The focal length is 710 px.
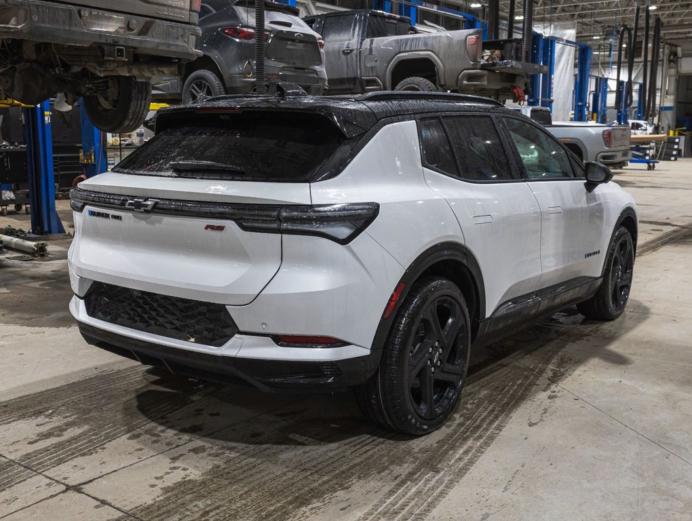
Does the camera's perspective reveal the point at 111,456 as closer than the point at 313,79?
Yes

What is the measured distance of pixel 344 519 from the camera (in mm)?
2621

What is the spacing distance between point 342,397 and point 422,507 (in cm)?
121

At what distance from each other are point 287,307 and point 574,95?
1001 inches

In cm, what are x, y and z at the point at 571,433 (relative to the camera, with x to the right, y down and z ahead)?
(109, 84, 344)

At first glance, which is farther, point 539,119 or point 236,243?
point 539,119

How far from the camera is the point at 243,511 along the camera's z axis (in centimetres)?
267

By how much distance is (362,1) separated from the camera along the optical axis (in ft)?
93.0

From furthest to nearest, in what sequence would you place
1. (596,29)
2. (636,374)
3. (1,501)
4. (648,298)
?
1. (596,29)
2. (648,298)
3. (636,374)
4. (1,501)

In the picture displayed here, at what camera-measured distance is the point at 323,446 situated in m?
3.27

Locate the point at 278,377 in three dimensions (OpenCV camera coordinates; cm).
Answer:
(-27, 47, 283)

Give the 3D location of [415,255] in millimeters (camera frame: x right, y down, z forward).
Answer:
(304, -22, 3107)

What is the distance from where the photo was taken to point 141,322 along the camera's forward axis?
3.12 metres

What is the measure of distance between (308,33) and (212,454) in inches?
299

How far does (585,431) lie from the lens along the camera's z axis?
3463 millimetres

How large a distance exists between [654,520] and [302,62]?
8.06 meters

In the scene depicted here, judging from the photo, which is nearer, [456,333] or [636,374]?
[456,333]

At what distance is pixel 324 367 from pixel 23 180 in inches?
348

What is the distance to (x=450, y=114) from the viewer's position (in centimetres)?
375

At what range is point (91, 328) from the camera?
10.8 ft

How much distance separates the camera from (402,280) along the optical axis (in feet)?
10.00

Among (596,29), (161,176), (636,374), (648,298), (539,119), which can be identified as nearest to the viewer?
(161,176)

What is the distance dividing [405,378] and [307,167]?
3.33ft
